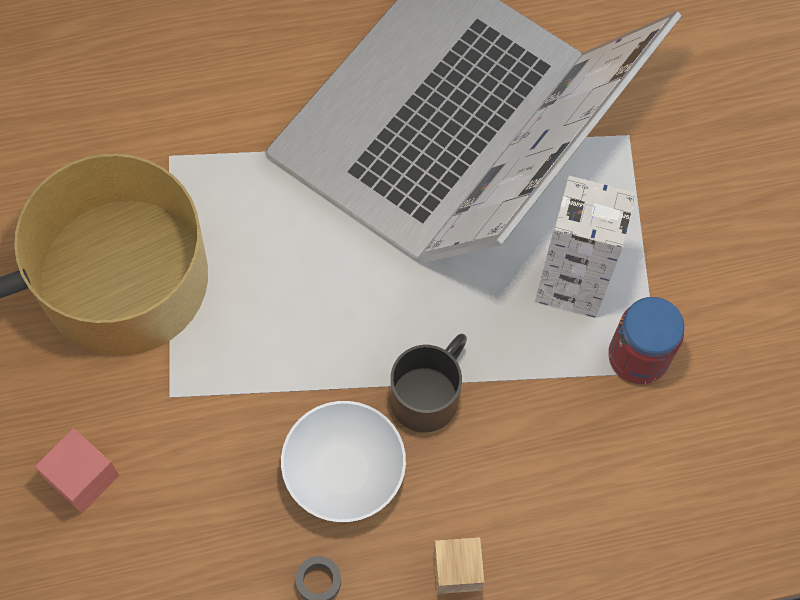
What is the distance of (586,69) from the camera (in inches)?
68.85

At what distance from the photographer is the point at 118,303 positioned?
5.595ft

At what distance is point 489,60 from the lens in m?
1.817

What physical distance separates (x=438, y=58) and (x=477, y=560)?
24.54 inches

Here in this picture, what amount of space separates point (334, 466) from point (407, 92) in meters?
0.469

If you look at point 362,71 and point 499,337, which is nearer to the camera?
point 499,337

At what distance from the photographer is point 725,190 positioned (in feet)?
5.823

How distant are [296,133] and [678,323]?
20.09 inches

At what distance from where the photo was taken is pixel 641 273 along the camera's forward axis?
1.732 meters

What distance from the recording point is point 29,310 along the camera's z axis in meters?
1.707

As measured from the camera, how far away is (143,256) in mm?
1727

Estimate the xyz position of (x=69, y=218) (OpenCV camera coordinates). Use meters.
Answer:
(-0.384, -0.095, 1.733)

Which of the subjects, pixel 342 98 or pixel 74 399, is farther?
pixel 342 98

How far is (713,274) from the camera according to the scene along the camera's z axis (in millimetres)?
1735

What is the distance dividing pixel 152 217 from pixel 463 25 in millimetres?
449

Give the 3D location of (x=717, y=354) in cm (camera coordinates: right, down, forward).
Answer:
(36.2, 6.2, 170.0)
